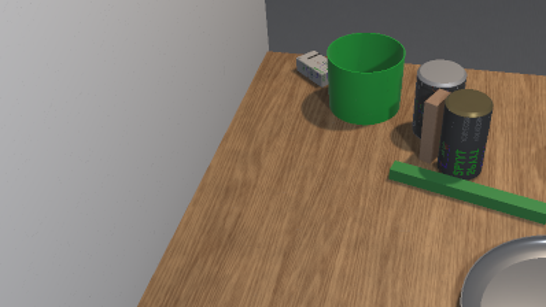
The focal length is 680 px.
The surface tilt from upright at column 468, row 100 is 90 deg.
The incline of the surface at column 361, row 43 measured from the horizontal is 89 deg.
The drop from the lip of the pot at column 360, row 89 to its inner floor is 9 centimeters.
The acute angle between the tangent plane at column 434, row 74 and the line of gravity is 89 deg.
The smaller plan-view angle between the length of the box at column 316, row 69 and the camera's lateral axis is 55 deg.
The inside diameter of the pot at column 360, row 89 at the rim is 12 centimeters.
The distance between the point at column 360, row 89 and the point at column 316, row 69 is 15 centimeters.
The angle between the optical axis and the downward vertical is 52 deg.
